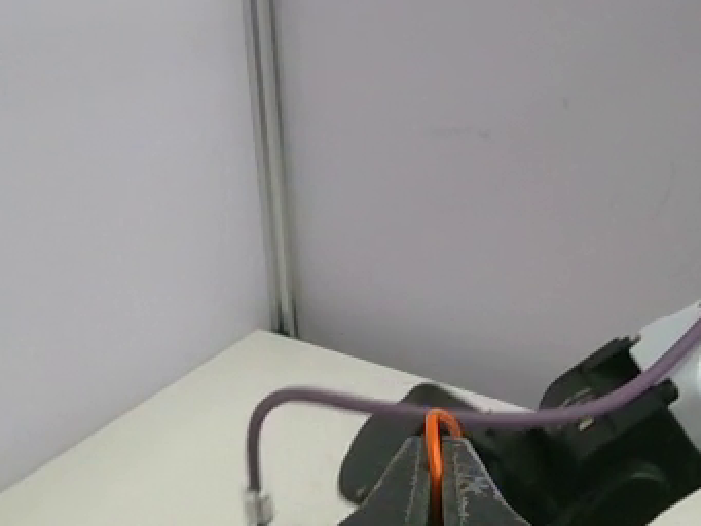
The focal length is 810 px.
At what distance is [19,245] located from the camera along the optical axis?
2.542ft

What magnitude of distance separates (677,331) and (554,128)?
1.591 ft

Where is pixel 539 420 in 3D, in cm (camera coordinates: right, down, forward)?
(8.9, 7.4, 37.0)

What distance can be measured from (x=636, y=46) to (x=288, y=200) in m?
0.48

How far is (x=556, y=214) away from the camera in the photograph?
858 mm

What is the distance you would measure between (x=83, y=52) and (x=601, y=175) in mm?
508

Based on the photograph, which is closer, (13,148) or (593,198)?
(13,148)

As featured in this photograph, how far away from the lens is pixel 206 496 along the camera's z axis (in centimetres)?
78.2

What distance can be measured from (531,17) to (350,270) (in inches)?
15.30

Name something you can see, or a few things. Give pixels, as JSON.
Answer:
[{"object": "orange cable", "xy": [436, 457]}]

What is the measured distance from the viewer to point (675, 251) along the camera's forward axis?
0.80m

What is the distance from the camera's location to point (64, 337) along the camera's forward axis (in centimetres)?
83.6

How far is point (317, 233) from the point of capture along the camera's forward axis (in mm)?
1057

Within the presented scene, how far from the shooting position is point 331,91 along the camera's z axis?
38.20 inches

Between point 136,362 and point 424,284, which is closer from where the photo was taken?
point 136,362

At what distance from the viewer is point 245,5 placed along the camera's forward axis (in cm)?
96.4

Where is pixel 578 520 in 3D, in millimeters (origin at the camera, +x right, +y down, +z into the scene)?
(106, 120, 356)

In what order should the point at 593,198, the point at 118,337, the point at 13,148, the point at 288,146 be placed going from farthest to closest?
the point at 288,146 > the point at 118,337 > the point at 593,198 > the point at 13,148
